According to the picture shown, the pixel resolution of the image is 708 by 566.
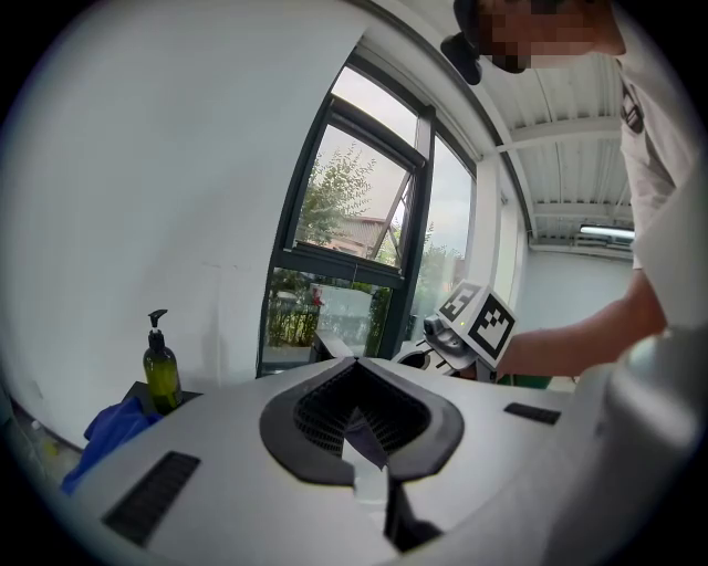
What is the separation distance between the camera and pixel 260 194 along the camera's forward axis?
34.3 centimetres

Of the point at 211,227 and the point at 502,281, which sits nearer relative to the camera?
the point at 211,227

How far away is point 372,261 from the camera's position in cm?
84.9

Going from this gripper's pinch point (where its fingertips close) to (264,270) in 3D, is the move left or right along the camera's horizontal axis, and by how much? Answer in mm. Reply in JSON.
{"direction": "left", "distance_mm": 225}

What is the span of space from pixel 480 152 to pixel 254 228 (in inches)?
85.63

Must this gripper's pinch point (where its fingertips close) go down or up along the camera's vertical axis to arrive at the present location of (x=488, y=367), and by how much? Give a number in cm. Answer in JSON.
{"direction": "down", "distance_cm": 4.0}

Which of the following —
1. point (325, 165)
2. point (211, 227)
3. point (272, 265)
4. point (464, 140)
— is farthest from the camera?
point (464, 140)

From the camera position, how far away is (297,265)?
2.204 ft

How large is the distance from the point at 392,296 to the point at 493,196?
1.431m

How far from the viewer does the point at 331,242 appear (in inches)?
31.62

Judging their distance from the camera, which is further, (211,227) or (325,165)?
(325,165)

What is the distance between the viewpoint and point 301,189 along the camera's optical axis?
24.47 inches

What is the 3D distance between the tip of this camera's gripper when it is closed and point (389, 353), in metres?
1.002

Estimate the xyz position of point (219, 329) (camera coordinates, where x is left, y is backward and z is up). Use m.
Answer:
(0.326, -0.329, -0.122)

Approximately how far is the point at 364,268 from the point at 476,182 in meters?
1.972

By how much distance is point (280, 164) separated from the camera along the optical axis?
0.353 metres

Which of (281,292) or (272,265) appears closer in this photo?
(272,265)

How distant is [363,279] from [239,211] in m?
0.619

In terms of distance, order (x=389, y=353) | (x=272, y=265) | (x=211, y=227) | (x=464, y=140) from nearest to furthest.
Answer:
(x=211, y=227) → (x=272, y=265) → (x=389, y=353) → (x=464, y=140)

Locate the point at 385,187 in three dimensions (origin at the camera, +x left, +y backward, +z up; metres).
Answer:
(-0.186, -0.931, 0.562)

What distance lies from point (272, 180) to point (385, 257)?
0.744 meters

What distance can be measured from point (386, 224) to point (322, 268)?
49.5cm

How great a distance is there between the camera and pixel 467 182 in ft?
5.116

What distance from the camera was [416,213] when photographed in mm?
974

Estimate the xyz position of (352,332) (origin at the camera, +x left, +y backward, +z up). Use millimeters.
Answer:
(16, -1013, -330)

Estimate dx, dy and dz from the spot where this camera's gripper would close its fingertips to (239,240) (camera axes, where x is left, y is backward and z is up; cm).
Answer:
(27.3, -22.5, 14.3)

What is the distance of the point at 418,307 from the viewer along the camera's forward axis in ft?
4.315
